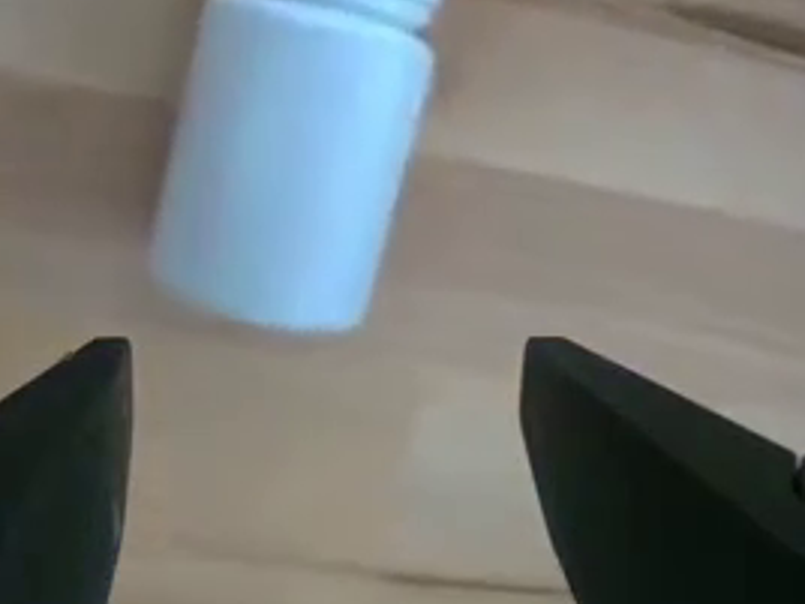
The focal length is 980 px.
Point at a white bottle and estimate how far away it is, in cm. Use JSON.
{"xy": [307, 91], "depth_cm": 16.6}
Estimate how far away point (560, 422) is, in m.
0.10
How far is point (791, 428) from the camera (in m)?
0.24
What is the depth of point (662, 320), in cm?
22.7
